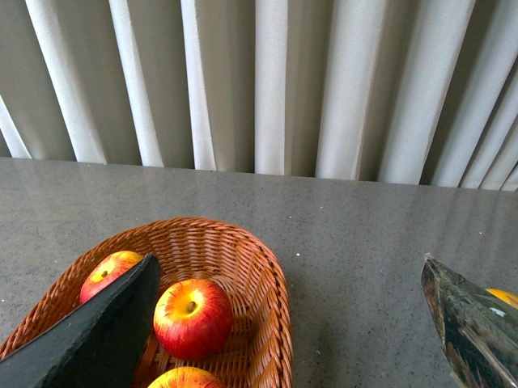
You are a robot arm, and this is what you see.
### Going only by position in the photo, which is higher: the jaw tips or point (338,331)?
The jaw tips.

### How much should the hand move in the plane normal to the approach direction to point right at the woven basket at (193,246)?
Left: 92 mm, down: 192 mm.

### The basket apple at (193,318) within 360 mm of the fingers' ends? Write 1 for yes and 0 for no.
1

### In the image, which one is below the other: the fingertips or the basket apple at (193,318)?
The basket apple at (193,318).

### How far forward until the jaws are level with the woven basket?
250 mm.

